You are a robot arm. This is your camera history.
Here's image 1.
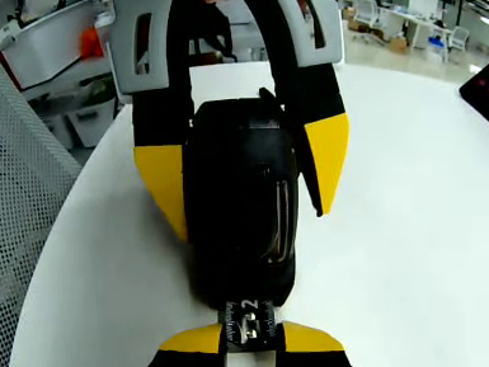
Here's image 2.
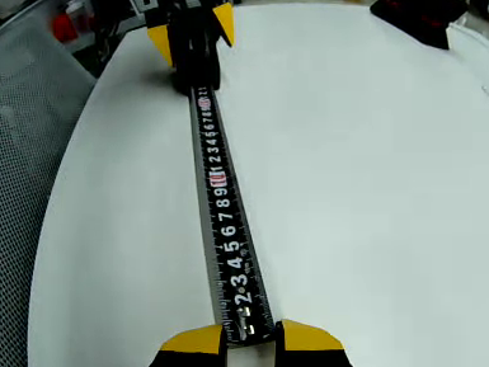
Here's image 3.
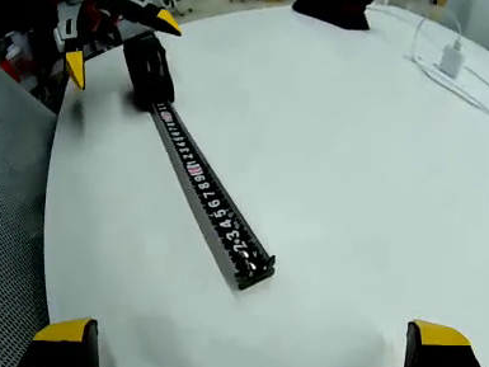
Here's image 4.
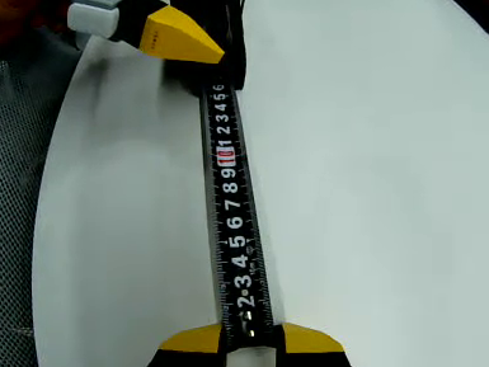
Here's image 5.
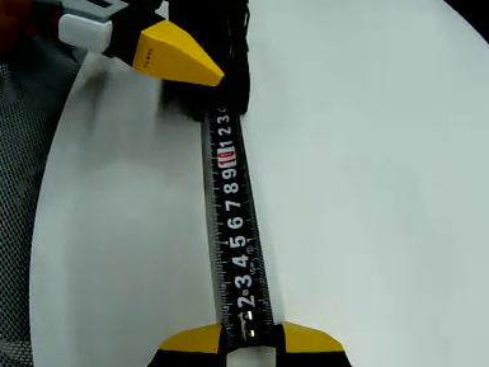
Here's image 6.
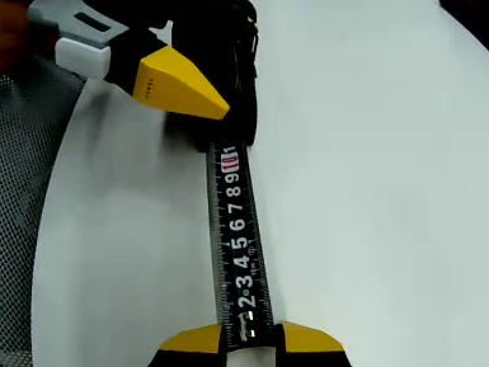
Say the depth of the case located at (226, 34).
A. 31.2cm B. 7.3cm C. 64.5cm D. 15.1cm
D.
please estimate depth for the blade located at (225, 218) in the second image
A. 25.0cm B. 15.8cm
B.
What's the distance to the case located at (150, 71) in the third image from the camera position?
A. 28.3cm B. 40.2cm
A.
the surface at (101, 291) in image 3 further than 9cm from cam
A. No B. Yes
B.
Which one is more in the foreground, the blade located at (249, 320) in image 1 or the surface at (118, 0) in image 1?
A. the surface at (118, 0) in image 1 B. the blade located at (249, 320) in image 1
A.
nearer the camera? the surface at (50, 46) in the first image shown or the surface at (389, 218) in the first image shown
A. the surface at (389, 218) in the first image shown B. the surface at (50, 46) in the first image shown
A.
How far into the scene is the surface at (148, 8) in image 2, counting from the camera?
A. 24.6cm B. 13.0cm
A.
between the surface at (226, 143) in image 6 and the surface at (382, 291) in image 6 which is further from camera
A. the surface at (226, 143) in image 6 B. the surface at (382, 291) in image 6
A.
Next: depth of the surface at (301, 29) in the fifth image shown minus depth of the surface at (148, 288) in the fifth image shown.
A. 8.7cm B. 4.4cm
A.
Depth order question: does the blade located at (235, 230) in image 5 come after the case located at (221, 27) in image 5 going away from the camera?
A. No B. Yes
A.
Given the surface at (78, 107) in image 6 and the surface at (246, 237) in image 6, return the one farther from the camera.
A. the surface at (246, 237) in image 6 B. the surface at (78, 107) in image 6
B.
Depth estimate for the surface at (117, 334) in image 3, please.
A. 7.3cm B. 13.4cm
B.
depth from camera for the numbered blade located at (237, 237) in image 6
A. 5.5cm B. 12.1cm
B.
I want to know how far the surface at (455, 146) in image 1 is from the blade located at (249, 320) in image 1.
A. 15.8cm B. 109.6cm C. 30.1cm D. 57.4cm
C.
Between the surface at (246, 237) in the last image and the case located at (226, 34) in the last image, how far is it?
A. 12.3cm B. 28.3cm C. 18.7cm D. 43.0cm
A.
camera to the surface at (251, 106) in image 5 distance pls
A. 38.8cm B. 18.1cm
B.
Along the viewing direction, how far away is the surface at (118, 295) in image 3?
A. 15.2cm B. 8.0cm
A.
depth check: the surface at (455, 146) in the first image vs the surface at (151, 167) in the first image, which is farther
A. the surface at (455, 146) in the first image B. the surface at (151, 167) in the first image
A.
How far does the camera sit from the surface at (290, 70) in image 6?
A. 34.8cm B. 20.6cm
B.
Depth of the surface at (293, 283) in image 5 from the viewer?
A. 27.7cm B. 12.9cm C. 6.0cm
B.
